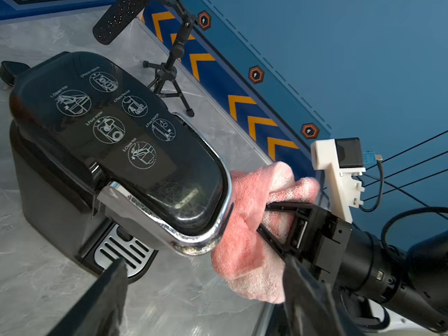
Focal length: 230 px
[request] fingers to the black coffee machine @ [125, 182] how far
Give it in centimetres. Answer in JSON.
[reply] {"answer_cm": 9.5}
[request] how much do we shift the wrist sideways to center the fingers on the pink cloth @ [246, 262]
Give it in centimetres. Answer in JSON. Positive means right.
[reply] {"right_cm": 4.4}
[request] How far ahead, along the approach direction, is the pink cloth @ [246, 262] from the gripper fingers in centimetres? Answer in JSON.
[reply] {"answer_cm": 10.5}
